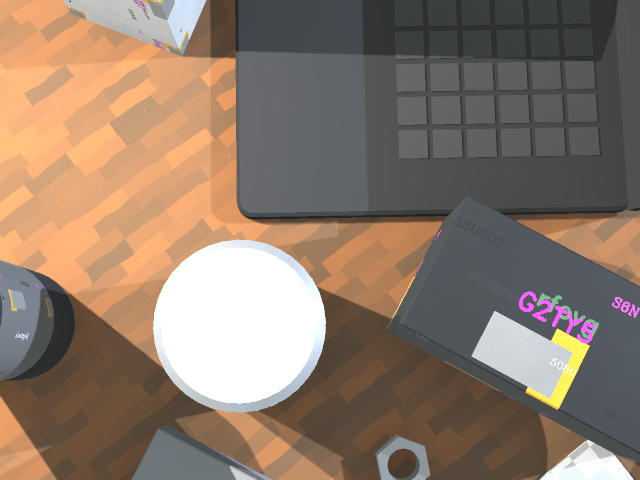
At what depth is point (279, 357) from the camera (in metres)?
0.370

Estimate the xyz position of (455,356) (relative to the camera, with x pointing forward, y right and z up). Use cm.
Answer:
(41.3, 6.4, -5.5)

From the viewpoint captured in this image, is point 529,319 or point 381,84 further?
point 381,84

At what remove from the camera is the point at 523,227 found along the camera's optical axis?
41.2cm

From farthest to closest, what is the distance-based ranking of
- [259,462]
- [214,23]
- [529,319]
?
[214,23], [259,462], [529,319]

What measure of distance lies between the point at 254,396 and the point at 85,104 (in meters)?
0.220

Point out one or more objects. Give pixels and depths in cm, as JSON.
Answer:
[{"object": "can", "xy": [239, 326], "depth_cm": 37.2}]

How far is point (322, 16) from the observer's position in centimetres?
49.4

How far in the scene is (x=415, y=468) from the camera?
47.2 cm

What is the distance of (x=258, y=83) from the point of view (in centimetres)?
48.8

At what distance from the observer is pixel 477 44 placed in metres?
0.492

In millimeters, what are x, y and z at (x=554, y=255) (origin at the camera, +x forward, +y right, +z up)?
(411, 110, -7)

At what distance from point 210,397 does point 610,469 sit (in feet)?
0.769

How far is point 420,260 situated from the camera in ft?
1.600

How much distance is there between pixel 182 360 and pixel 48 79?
21.5cm

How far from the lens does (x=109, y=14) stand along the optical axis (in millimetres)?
476

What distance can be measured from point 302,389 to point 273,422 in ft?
0.077

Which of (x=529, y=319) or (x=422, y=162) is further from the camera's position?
(x=422, y=162)
